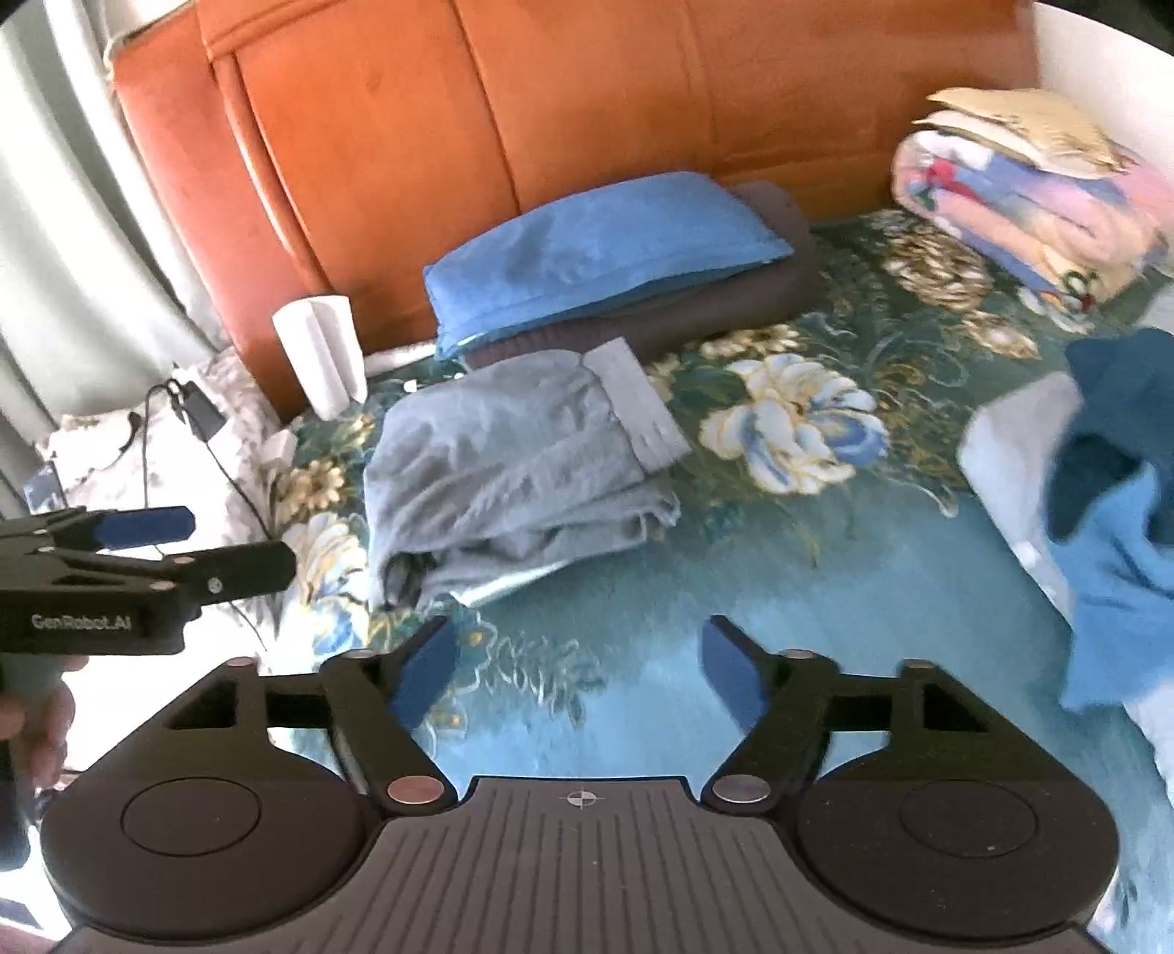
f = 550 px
Operator: So how long's the grey garment at (519, 465) (cm)? Roughly is fine. Digits only.
Robot: 26
Operator: What's the depth of the blue pillow in this frame (cm)? Roughly is fine. Digits only.
Robot: 56
